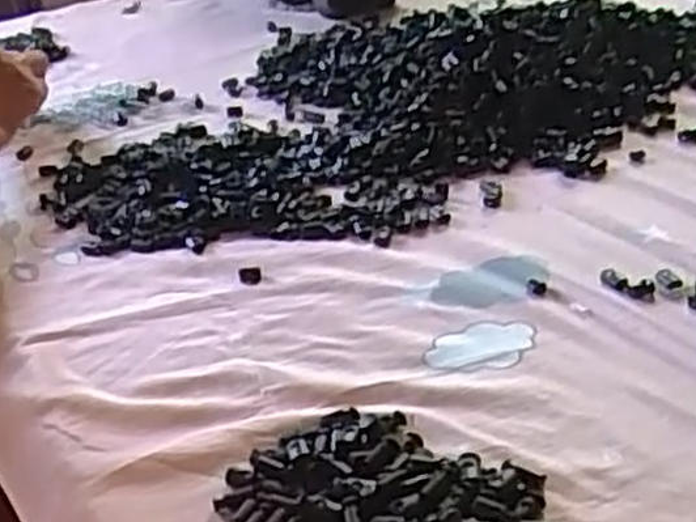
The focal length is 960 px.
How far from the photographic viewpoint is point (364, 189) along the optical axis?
71.6 centimetres

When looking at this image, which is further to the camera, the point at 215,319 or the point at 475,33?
the point at 475,33

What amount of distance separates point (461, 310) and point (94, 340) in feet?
0.736

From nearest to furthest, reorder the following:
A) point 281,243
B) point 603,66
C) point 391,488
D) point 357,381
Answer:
1. point 391,488
2. point 357,381
3. point 281,243
4. point 603,66

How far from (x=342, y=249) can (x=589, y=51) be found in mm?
312

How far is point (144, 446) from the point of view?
495mm

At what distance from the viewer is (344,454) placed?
0.465 m

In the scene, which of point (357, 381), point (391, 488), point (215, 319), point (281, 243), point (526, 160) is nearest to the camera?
point (391, 488)

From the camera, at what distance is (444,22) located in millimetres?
839

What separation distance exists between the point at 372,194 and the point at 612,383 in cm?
25.4

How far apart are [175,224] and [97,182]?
10.8 centimetres

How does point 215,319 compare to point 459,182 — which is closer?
point 215,319

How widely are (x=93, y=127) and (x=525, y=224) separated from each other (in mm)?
405

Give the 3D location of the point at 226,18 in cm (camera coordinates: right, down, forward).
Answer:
(-13.9, -27.7, 110.7)

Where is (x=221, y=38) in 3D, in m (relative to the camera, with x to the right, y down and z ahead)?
(-0.140, -0.246, 1.068)

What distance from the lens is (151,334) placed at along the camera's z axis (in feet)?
1.918

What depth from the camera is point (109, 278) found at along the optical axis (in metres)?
0.642

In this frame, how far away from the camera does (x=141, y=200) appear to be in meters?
0.711

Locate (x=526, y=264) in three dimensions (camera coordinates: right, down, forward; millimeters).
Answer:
(112, 3, 614)

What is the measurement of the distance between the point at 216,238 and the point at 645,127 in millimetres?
349

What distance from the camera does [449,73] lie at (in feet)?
2.572

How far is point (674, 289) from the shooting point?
57.9cm

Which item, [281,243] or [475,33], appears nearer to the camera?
[281,243]
